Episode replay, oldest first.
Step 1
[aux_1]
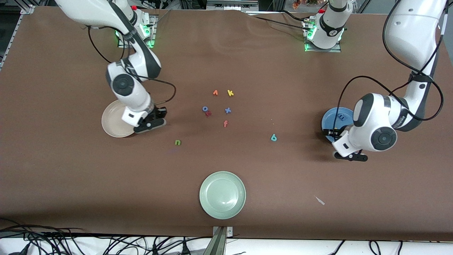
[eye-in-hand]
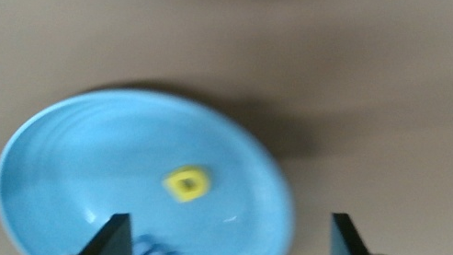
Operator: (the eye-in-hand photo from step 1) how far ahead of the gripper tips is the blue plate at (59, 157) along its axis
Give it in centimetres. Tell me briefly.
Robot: 7.4 cm along the approach axis.
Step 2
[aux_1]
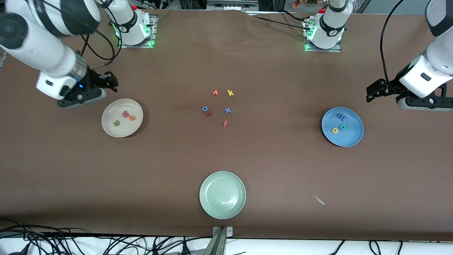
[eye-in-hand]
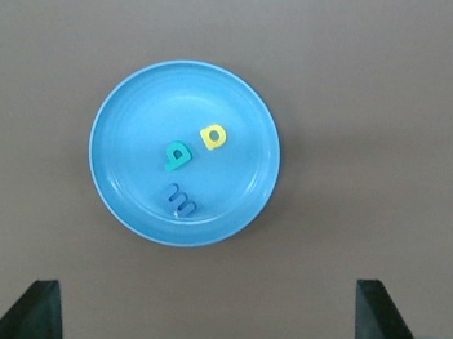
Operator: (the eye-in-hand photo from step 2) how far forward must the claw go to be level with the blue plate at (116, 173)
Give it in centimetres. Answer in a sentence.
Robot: The blue plate at (116, 173) is 36.4 cm ahead.
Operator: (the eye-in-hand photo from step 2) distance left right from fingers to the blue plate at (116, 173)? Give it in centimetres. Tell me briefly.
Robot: Maybe 12.3 cm left.
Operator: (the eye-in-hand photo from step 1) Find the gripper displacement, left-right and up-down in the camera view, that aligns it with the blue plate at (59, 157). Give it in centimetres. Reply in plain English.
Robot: 12.1 cm left and 0.9 cm up to line up with the blue plate at (59, 157).
